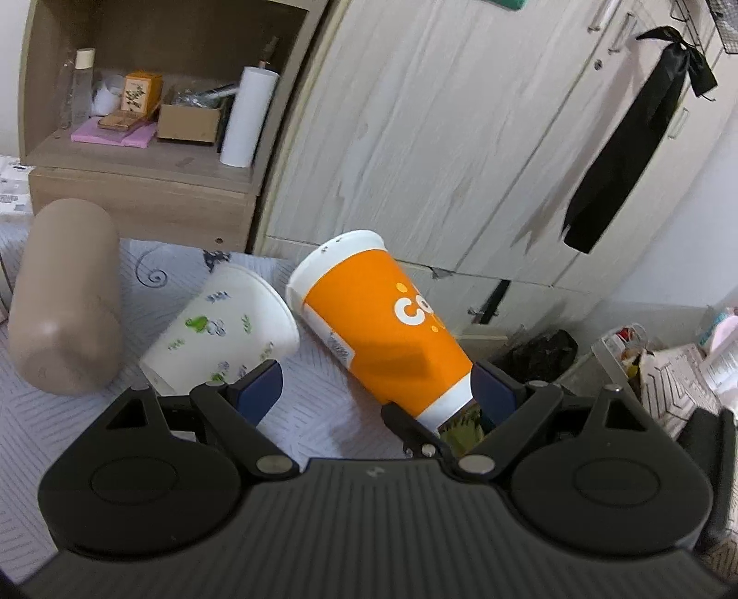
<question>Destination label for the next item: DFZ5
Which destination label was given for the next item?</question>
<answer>DFZ5</answer>
<question>Need depth of the wardrobe at column 437, row 138 from the camera.</question>
<answer>About 472 millimetres</answer>
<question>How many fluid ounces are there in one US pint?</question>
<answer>There are 16 US fluid ounces in one US pint.</answer>
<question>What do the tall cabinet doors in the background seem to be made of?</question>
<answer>Wood or wood-effect board</answer>
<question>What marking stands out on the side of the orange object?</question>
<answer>White lettering</answer>
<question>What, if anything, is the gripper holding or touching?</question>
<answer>The gripper seems to be touching or gripping the lower end of the orange and white cup.</answer>
